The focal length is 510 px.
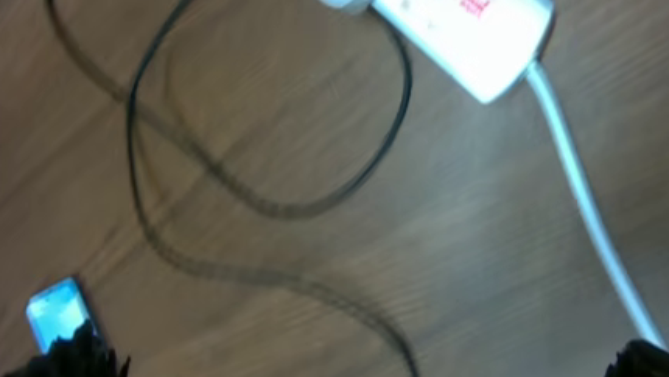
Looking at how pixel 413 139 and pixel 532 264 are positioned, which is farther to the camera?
pixel 413 139

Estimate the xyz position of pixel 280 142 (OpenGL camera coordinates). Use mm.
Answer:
(-40, 35, -388)

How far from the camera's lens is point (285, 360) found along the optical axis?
0.409 m

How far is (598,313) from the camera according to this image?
1.015ft

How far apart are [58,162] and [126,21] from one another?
0.151 meters

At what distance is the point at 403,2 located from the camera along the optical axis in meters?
0.310

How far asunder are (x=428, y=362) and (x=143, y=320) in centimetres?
25.9

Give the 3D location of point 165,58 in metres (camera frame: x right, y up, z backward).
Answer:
(-0.138, 0.107, -0.423)

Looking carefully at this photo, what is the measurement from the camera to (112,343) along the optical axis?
0.484 meters

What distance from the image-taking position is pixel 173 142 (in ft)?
1.408

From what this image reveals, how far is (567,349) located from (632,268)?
0.222 feet

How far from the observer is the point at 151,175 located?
0.443 m

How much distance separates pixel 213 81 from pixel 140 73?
0.242 feet

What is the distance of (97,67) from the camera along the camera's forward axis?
1.489 feet

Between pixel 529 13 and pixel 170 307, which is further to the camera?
pixel 170 307

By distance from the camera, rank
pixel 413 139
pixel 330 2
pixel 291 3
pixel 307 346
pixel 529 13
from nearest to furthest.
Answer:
pixel 529 13, pixel 330 2, pixel 413 139, pixel 291 3, pixel 307 346

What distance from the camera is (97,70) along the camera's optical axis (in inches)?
17.89

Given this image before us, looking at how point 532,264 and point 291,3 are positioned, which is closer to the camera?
point 532,264

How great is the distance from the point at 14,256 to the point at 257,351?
0.284m

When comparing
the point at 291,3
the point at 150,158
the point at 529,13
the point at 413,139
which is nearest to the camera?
the point at 529,13

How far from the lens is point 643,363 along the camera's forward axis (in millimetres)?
84

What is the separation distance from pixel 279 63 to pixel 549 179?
21.1cm

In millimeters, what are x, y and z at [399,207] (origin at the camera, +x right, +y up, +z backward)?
(46, -14, -355)
